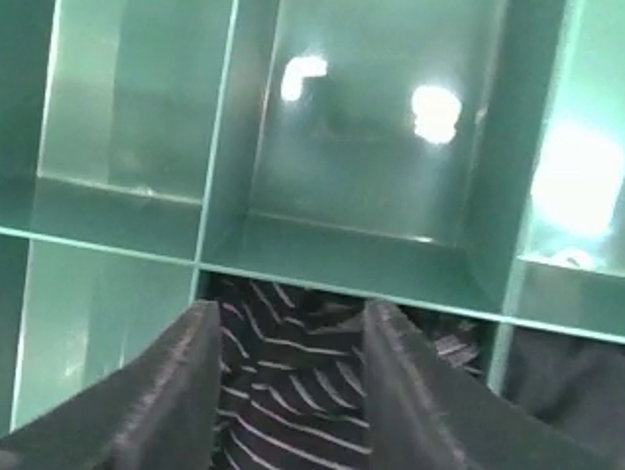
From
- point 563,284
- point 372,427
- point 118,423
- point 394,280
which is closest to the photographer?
point 118,423

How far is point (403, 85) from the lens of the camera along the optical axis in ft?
0.66

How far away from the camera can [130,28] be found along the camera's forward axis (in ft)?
0.67

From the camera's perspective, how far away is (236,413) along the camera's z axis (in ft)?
0.54

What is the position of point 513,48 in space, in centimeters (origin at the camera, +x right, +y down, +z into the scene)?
(4.7, -4.4, 18.0)

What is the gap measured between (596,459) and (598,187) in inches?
5.57

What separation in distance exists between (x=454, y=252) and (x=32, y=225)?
10.6 centimetres

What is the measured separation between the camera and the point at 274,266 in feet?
0.51

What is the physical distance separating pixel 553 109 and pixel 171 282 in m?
0.12

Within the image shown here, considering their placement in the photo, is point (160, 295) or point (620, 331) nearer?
point (620, 331)

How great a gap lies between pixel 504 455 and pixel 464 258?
0.12m

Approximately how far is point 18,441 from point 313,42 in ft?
0.47

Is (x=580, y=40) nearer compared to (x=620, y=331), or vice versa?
(x=620, y=331)

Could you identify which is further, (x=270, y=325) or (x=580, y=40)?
(x=580, y=40)

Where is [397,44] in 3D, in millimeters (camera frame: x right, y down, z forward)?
(22, -50, 200)

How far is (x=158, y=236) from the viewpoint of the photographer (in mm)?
163

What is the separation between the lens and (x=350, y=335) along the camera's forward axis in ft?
0.52

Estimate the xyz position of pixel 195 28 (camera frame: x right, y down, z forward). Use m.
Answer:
(-0.031, -0.054, 0.202)

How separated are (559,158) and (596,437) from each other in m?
0.08

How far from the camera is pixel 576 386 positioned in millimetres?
149

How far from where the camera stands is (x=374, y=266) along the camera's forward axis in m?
0.17

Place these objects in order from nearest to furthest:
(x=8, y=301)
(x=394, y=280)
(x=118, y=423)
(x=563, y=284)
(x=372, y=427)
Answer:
1. (x=118, y=423)
2. (x=372, y=427)
3. (x=394, y=280)
4. (x=563, y=284)
5. (x=8, y=301)

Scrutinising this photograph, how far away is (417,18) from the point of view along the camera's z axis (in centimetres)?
19.9
